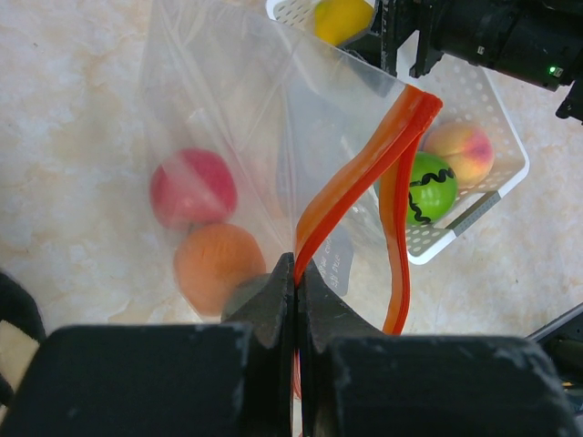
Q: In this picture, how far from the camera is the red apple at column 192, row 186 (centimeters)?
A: 37.5 centimeters
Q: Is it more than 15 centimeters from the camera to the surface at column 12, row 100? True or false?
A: True
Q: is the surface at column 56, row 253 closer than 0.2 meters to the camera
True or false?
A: False
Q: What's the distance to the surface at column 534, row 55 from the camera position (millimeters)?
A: 255 millimeters
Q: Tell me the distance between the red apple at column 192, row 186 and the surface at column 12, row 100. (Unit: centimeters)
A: 17.4 centimeters
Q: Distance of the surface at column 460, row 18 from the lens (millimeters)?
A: 276 millimeters
